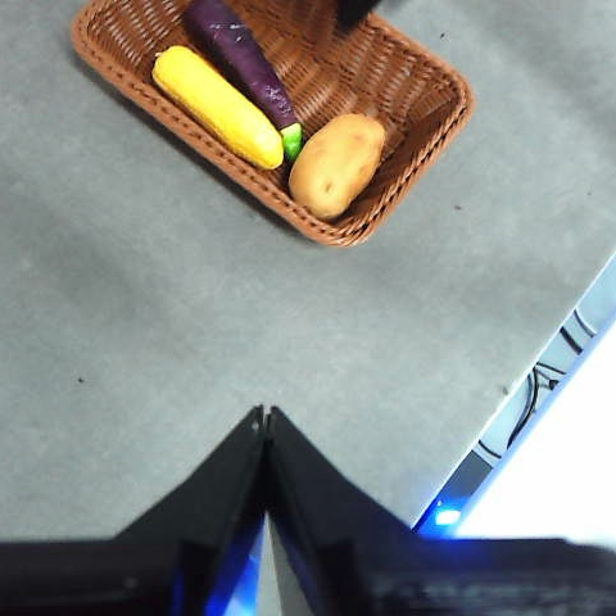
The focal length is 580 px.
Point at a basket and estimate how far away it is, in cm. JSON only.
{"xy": [410, 84], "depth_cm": 49.8}
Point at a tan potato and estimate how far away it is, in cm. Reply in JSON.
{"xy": [335, 166], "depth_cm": 45.8}
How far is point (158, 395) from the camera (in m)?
0.442
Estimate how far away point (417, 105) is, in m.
0.504
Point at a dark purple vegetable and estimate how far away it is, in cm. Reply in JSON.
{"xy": [236, 53], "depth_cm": 47.7}
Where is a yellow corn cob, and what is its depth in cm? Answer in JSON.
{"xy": [218, 105], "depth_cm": 46.0}
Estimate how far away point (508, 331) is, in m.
0.482
